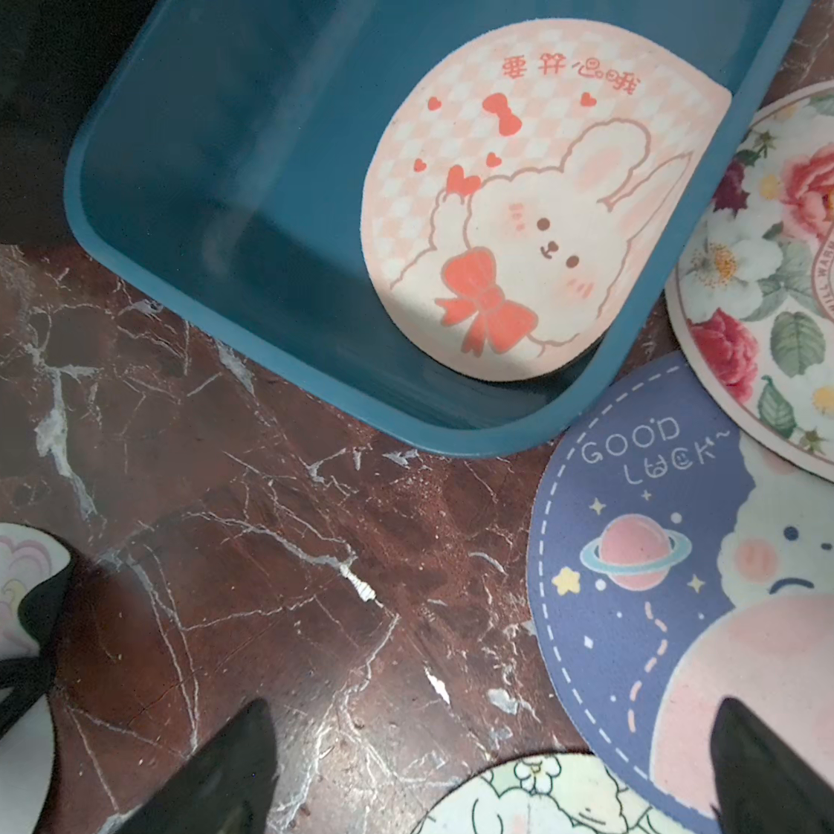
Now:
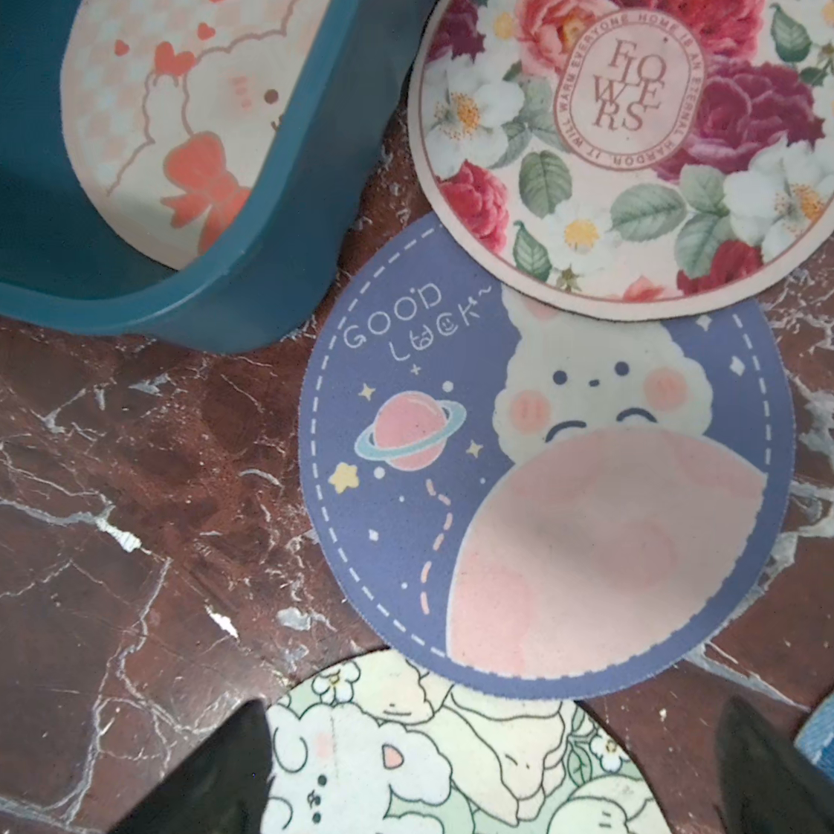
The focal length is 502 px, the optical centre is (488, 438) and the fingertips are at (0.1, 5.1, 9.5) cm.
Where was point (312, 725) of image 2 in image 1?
[510, 806]
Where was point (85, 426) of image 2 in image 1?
[342, 481]
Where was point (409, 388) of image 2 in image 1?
[638, 511]
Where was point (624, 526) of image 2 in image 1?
out of view
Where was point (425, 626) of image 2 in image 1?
[630, 744]
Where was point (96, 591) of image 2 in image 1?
[332, 628]
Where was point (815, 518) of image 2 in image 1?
out of view
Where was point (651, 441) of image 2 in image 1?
out of view
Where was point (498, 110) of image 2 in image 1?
[755, 265]
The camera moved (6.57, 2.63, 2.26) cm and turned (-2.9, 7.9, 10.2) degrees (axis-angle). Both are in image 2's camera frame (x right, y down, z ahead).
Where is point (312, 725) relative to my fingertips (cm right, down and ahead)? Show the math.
Same point in image 1: (510, 806)
Lens distortion: small
Corrected for the turn = (510, 806) rotated by (2.9, -7.9, -10.2) degrees = (502, 763)
Shift in x = 502 - 312 = 190 px
Pixels from centre = 502 - 488 = 14 px
Depth = (focal length * move right - pixels from centre * move ahead) / shift = (502 * 6.57 - 14 * 2.26) / 190 = (3298.14 - 31.64) / 190 = 3266.5 / 190 = 17.2 cm
Right of the camera ~ -6.0 cm
Down from the camera ~ 9.2 cm
Offset = (right, down, depth) - fingertips = (-6.0, 9.2, 17.2) - (0.1, 5.1, 9.5) = (-6.1, 4.1, 7.7) cm
Is that point where the fingertips would close? no
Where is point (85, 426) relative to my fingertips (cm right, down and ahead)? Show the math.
Same point in image 1: (342, 481)
Lens distortion: small
Corrected for the turn = (342, 481) rotated by (2.9, -7.9, -10.2) degrees = (273, 490)
Shift in x = 273 - 85 = 188 px
Pixels from centre = 273 - 488 = -215 px
Depth = (focal length * move right - pixels from centre * move ahead) / shift = (502 * 6.57 - (-215) * 2.26) / 188 = (3298.14 - (-485.9)) / 188 = 3784.04 / 188 = 20.1 cm
Right of the camera = (x - centre x) * depth / focal length = (85 - 488) * 20.1 / 502 = -16.1 cm
Down from the camera = (y - centre y) * depth / focal length = (426 - 438) * 20.1 / 502 = -0.5 cm
Offset = (right, down, depth) - fingertips = (-16.1, -0.5, 20.1) - (0.1, 5.1, 9.5) = (-16.2, -5.6, 10.6) cm
Is that point where the fingertips would close? no
